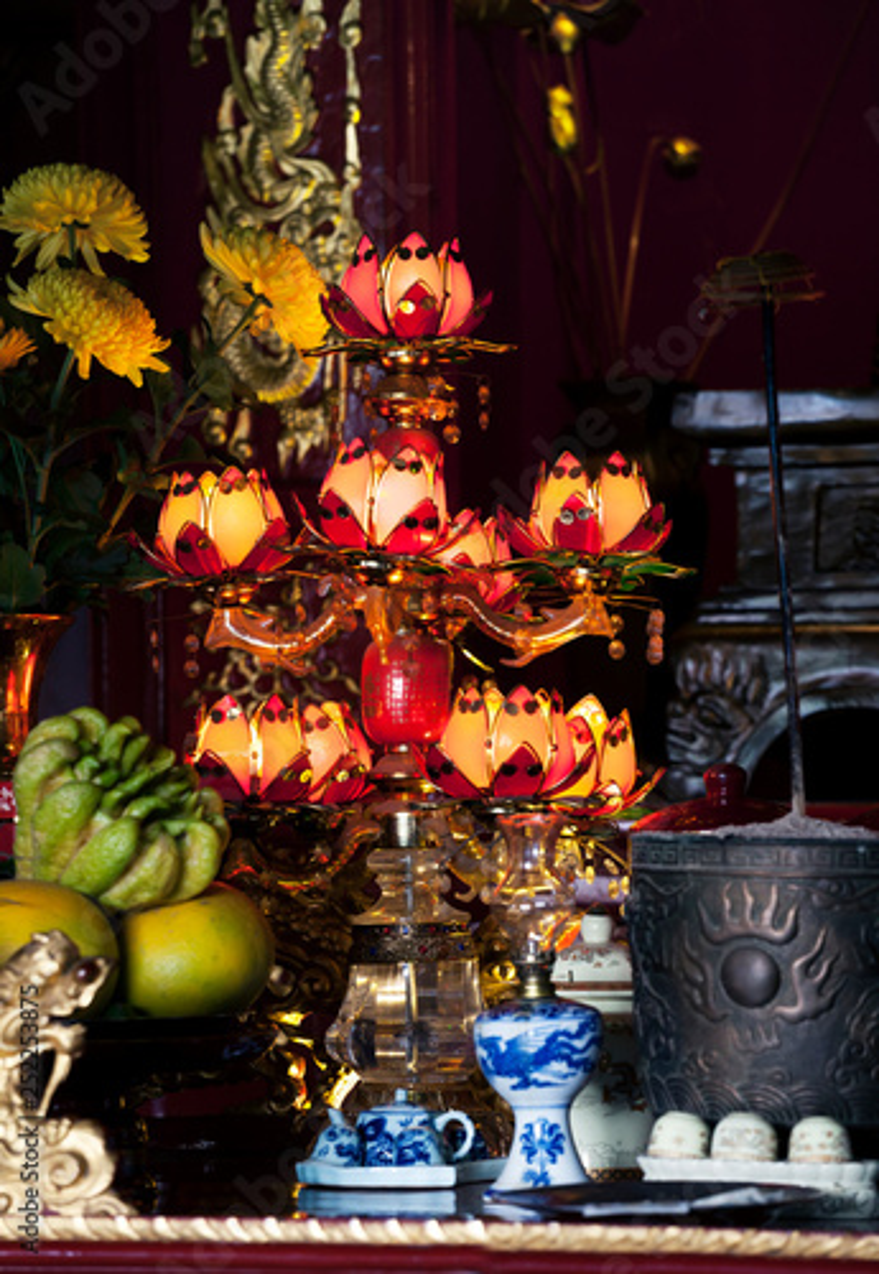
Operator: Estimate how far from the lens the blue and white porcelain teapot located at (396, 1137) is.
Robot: 175.2 centimetres
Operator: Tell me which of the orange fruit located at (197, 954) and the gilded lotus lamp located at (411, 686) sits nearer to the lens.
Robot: the orange fruit
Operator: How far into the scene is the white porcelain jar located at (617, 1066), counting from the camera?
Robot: 190.4 centimetres
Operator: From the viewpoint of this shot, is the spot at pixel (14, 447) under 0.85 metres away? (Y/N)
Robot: N
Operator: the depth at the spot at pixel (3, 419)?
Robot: 210.1 centimetres
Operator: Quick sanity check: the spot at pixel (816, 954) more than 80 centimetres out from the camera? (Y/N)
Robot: Y
